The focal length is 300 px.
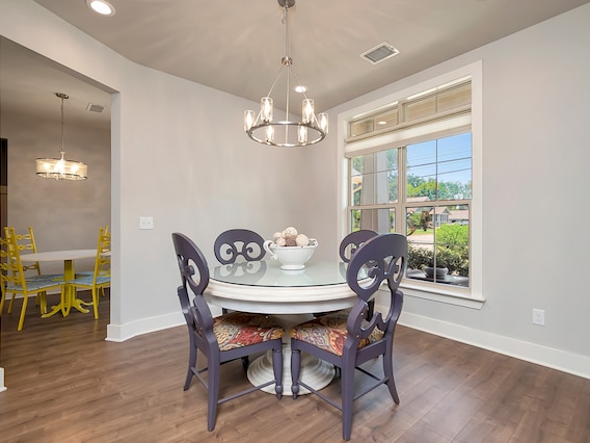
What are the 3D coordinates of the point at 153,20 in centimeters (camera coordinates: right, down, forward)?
(-108, -153, 231)

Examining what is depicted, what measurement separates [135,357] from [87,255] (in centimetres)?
201

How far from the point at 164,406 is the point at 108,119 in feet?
14.8

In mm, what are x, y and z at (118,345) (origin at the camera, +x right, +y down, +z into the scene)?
(-1551, 1096, 2683)

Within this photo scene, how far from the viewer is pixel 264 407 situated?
176 cm

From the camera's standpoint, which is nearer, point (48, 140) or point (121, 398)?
point (121, 398)

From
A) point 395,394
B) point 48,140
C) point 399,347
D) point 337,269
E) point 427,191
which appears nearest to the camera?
point 395,394

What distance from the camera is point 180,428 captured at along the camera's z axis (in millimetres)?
1577

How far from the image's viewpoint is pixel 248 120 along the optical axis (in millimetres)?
2237

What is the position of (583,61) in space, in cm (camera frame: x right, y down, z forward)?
(207, -115, 211)

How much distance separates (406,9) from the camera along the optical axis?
7.06 feet

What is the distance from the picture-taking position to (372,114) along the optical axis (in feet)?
12.1

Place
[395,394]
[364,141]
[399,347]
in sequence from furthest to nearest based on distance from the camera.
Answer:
[364,141], [399,347], [395,394]

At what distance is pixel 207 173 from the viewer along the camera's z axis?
3.49m

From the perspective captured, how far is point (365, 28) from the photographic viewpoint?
237 centimetres

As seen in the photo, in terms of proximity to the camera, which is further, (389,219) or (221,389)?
(389,219)

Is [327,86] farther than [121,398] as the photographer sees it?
Yes

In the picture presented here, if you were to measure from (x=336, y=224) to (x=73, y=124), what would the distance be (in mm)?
4500

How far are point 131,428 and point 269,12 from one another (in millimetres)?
2746

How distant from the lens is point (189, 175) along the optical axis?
3357 mm

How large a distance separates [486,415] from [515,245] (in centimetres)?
139

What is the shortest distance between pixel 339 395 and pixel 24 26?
321 centimetres

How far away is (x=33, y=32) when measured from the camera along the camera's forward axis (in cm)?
214
